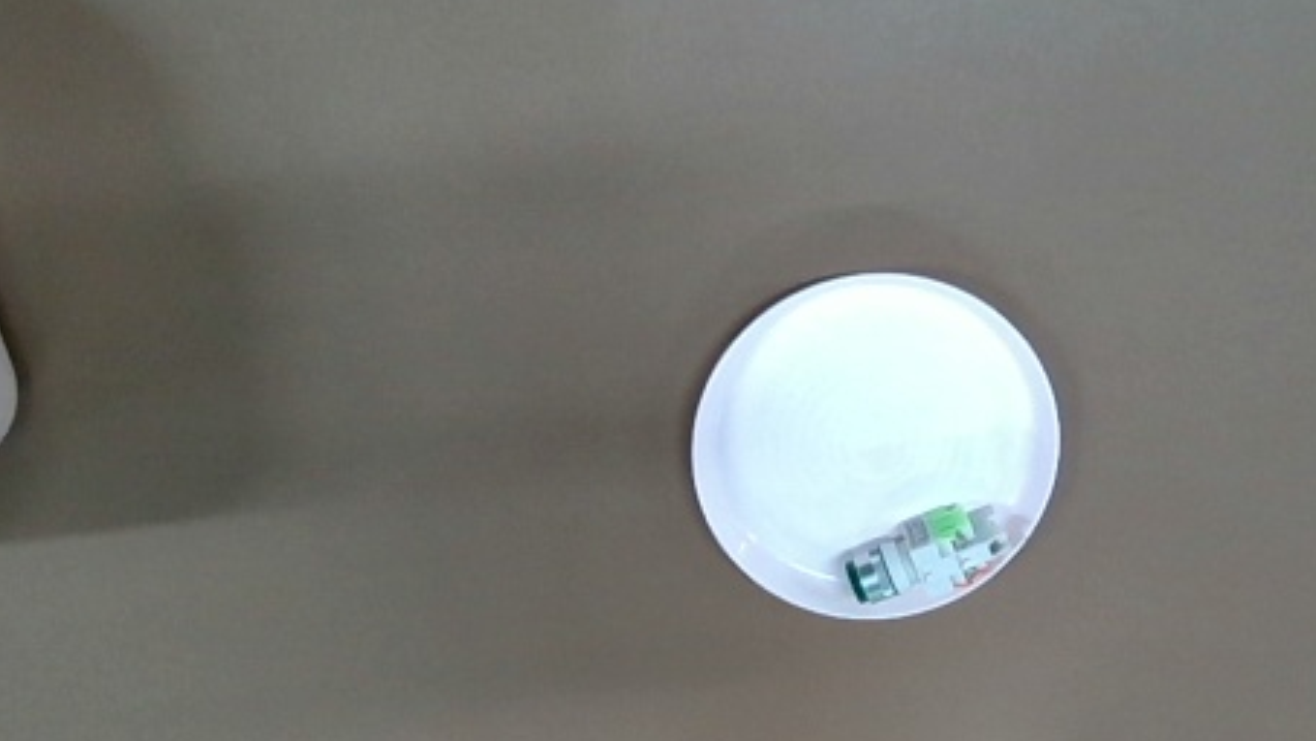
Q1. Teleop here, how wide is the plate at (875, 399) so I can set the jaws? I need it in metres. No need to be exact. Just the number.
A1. 0.19

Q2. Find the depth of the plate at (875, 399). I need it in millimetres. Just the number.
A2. 566

